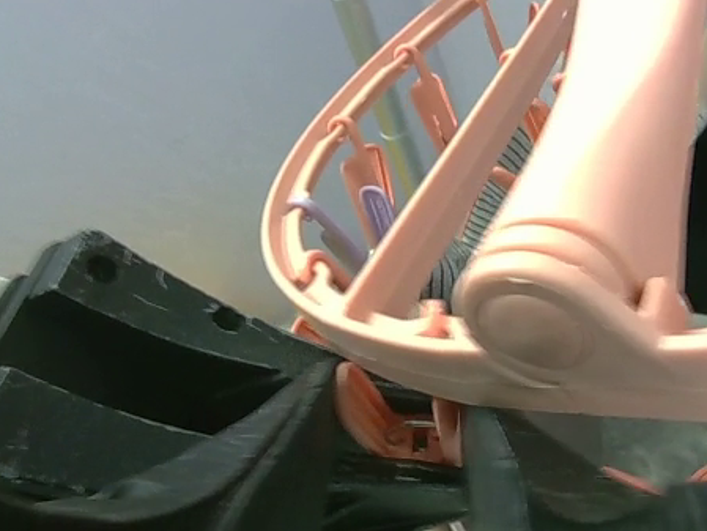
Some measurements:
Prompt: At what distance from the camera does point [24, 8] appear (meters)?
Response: Close to 0.57 m.

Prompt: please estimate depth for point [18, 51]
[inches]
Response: Close to 23 in.

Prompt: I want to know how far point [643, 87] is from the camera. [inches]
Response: Maybe 5 in.

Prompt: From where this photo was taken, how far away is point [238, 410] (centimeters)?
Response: 16 cm or so.

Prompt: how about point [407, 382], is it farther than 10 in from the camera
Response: no

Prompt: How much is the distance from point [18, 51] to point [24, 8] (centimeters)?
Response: About 4 cm, straight-line.

